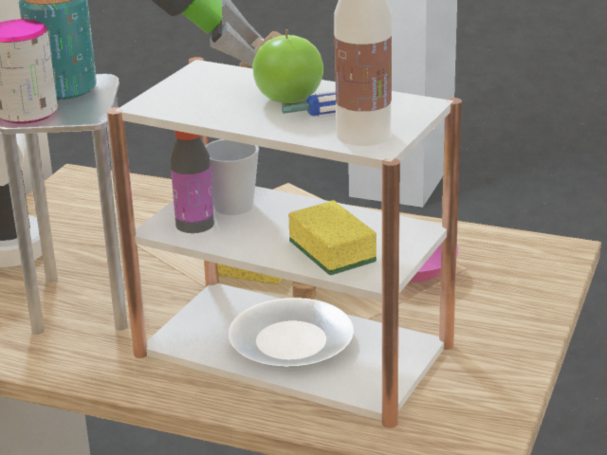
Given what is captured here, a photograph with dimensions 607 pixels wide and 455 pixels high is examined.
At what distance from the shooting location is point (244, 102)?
147.2cm

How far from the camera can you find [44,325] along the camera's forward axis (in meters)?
1.68

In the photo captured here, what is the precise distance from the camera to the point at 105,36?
15.917 ft

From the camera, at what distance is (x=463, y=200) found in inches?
139.59

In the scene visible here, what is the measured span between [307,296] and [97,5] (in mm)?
3718

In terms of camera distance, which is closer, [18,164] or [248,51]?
[18,164]

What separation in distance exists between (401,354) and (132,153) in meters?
2.43

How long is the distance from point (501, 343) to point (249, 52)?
1.710 ft

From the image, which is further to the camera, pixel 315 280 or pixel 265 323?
pixel 265 323

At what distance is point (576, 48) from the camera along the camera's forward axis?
4.59m

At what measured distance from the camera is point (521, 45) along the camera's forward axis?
15.216 ft

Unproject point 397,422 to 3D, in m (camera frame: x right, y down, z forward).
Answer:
(0.110, 0.227, 1.473)

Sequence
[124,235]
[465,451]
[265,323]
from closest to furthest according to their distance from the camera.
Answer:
[465,451] < [124,235] < [265,323]

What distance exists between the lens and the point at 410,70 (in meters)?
3.33

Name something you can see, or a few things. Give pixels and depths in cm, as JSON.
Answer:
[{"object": "cup", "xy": [232, 175], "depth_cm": 154.3}, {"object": "sponge", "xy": [332, 237], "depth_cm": 143.6}]

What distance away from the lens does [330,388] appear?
5.000ft

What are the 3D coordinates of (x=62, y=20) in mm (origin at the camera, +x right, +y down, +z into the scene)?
(-295, -253, 1547)

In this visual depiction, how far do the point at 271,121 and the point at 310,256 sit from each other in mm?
165
